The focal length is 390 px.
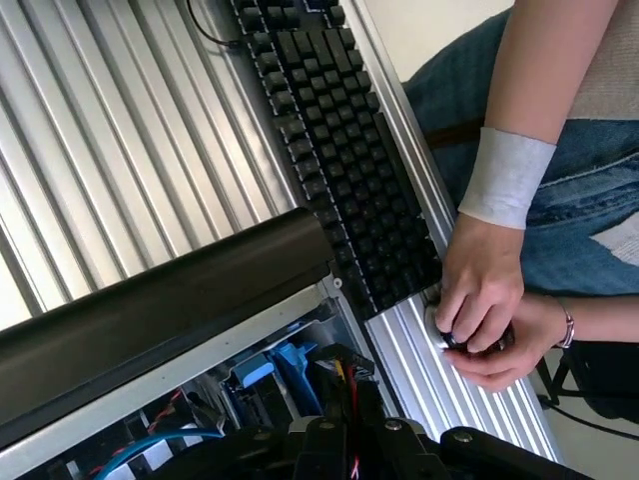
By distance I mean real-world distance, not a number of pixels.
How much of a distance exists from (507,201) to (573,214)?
0.086 meters

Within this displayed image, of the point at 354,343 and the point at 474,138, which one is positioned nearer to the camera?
the point at 354,343

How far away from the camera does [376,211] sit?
39.0 centimetres

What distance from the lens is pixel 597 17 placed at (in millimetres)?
313

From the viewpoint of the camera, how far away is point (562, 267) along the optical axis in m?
0.429

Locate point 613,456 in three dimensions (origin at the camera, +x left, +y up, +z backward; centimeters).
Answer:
(-122.5, -88.0, -161.9)

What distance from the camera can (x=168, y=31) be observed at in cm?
35.8

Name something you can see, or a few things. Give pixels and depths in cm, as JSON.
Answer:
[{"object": "keyboard", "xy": [339, 130], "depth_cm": 38.7}]

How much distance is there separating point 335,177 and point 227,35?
0.176 m

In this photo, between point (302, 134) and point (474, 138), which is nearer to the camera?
point (302, 134)

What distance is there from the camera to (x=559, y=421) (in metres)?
1.531

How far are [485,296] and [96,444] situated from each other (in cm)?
32.1

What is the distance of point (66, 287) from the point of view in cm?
29.4

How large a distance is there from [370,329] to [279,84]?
0.830 feet

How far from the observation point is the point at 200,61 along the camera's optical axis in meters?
0.367

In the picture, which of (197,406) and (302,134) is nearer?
(197,406)

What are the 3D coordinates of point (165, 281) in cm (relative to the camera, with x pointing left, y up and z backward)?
(6.5, -1.6, -16.6)

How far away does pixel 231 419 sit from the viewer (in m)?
0.193
